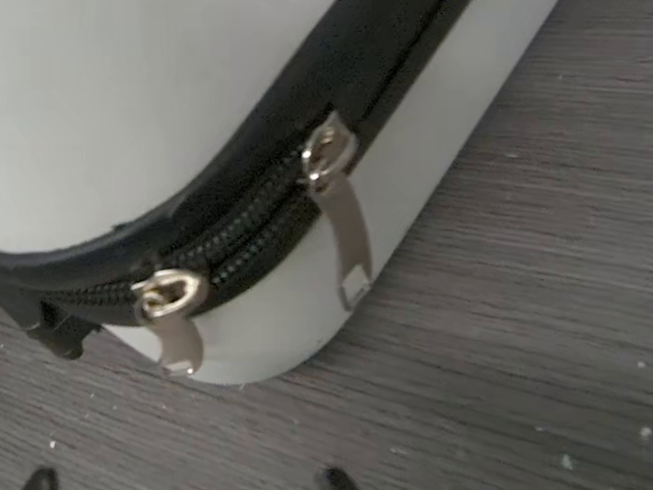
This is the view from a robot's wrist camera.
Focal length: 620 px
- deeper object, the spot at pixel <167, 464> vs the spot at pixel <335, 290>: the spot at pixel <167, 464>
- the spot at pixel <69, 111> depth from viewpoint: 87mm
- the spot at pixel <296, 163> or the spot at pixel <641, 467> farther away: the spot at pixel <641, 467>
